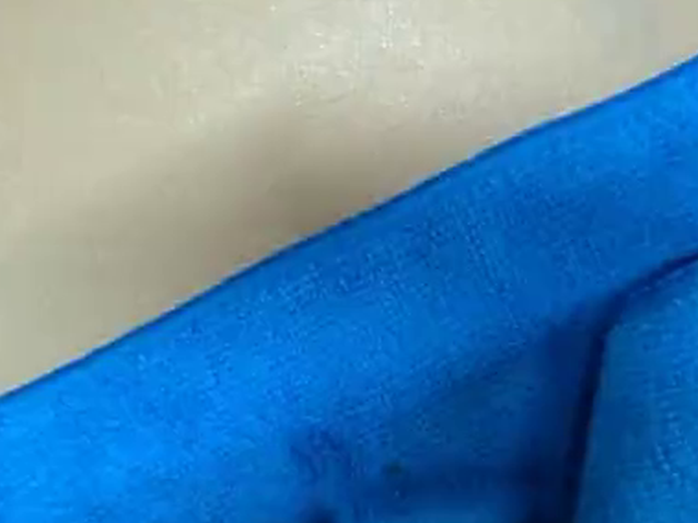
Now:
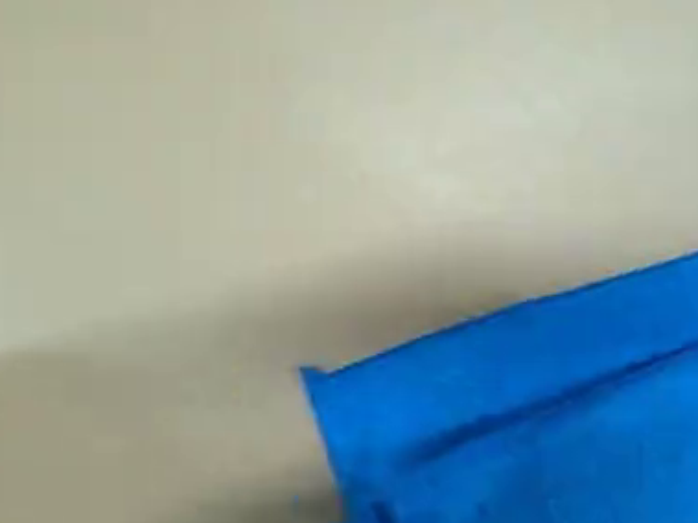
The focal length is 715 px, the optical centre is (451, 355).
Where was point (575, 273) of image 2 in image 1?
[44, 350]
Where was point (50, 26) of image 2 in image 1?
out of view
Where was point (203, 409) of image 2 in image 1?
out of view
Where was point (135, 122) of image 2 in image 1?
out of view
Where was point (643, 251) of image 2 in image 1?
[128, 304]
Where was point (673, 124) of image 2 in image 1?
[113, 116]
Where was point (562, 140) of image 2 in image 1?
out of view
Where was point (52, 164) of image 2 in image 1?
out of view
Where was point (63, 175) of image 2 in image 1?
out of view
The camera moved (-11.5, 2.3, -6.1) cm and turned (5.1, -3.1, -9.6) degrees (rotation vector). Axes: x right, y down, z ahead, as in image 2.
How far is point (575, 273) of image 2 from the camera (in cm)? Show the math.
Match in image 1: (44, 350)
Lens distortion: small
Without the rotation = (44, 350) rotated by (-5.1, 3.1, 9.6) degrees = (95, 350)
Shift in x = 95 - 575 = -480 px
Pixels from centre = 95 - 451 = -356 px
Depth = (focal length * move right - pixels from centre * move ahead) / shift = (715 * (-11.5) - (-356) * (-6.1)) / (-480) = (-8222.5 - 2171.6) / (-480) = -10394.1 / (-480) = 21.7 cm
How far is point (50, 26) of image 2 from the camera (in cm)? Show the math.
Match in image 1: out of view, so can't triangulate
Depth ~ 20.9 cm
